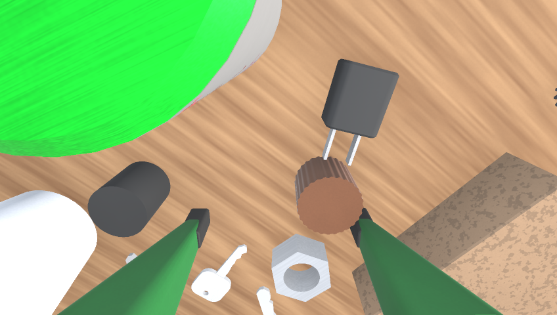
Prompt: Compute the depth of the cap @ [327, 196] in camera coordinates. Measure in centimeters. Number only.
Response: 13.7

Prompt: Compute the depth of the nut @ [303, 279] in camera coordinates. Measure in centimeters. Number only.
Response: 18.0

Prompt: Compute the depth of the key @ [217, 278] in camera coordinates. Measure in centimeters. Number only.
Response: 18.6

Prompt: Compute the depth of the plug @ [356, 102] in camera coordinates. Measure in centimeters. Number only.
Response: 12.8

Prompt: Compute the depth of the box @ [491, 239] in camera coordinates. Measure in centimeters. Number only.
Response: 13.3

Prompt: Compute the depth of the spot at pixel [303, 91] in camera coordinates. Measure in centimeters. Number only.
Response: 14.6

